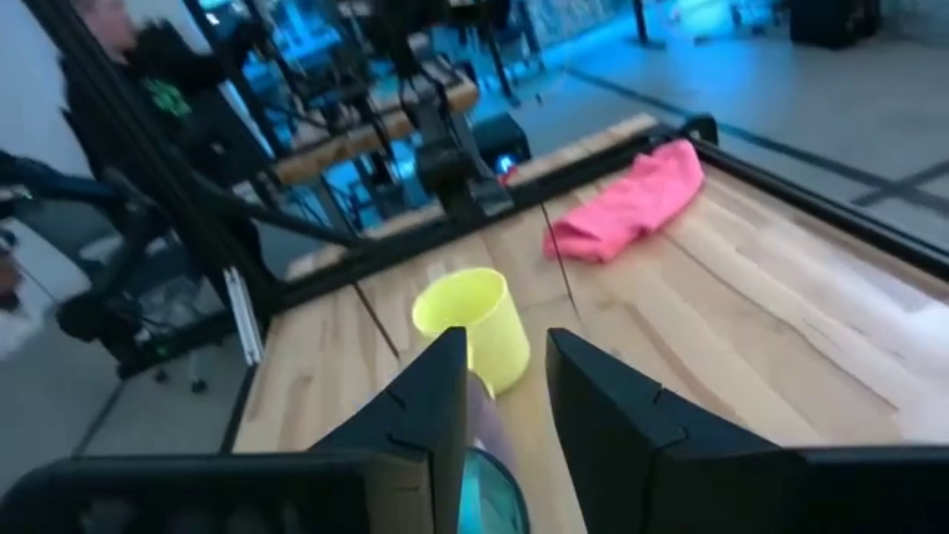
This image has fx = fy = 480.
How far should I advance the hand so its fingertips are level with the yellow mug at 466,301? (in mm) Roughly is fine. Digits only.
312

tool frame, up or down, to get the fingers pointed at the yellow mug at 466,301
down

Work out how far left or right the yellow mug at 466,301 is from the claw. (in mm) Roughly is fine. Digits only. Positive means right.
-17

